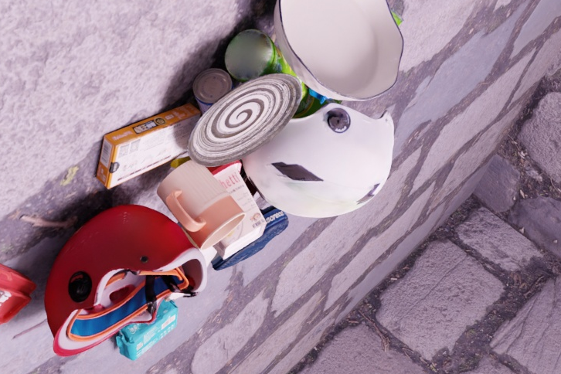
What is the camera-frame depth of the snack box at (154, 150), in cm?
94.0
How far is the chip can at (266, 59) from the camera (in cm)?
102.1
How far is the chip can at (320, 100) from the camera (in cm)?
119.2
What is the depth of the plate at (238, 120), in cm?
95.9
